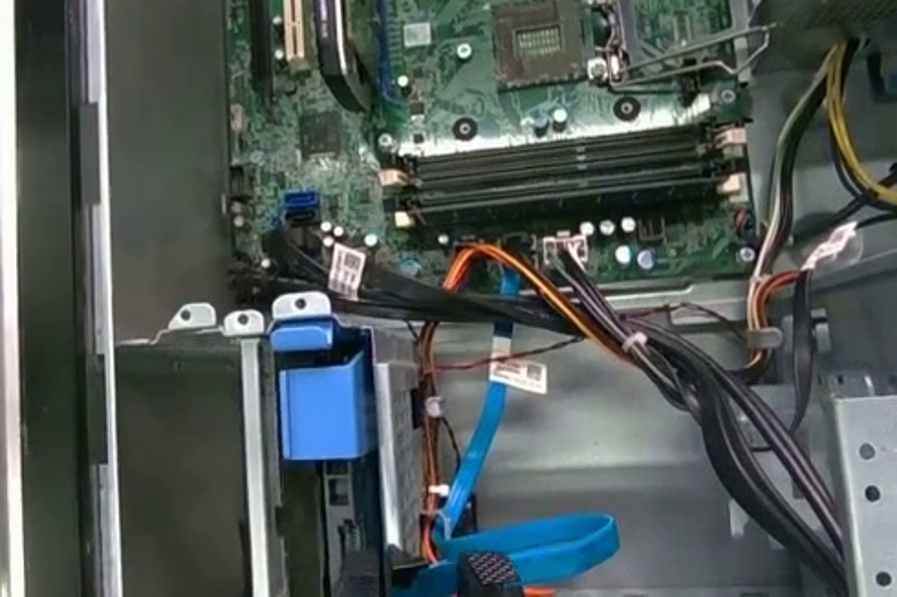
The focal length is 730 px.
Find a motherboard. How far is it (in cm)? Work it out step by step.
Position in the image: (486, 48)
Edges: (229, 71), (744, 71)
Apparent size = 744 - 229 = 515 px
Real size ≈ 24.6 cm
Depth = focal length · real size / apparent size = 730 · 24.6 / 515 = 34.9 cm
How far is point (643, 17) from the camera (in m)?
0.338
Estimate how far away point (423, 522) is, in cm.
26.8
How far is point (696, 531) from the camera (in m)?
0.331
